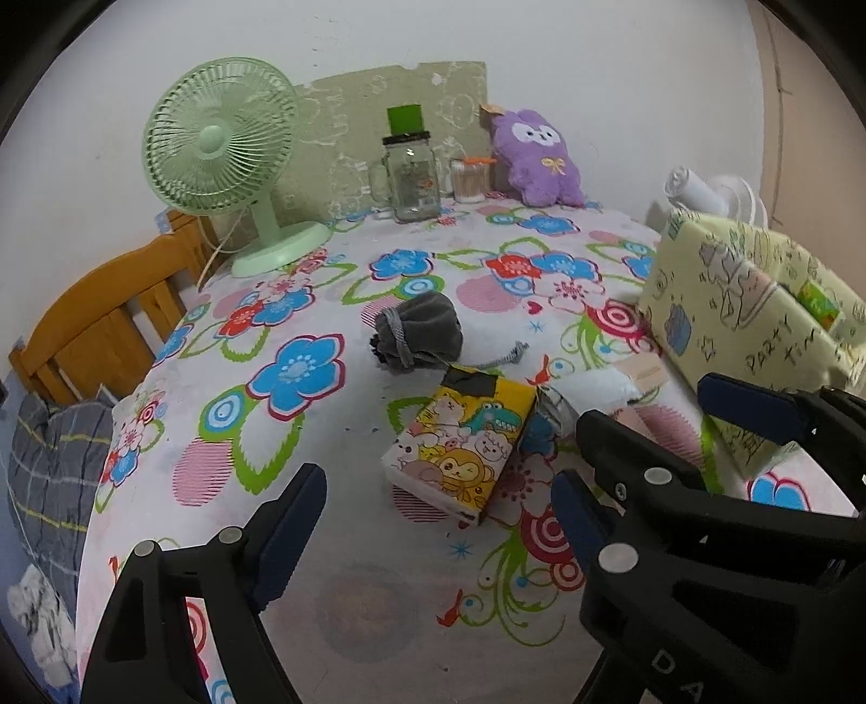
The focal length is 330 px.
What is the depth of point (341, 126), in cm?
45.0
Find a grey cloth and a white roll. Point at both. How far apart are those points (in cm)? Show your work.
Grey cloth: at (416, 333), depth ≈ 20.2 cm
White roll: at (683, 187), depth ≈ 48.3 cm
Difference across the image ≈ 67.4 cm
Depth difference = 48.3 - 20.2 = 28.1 cm
Distance = √(difference across the image² + depth difference²) = √(67.4² + 28.1²) = 73.0 cm
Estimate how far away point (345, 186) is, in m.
0.53
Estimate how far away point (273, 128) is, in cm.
27.8
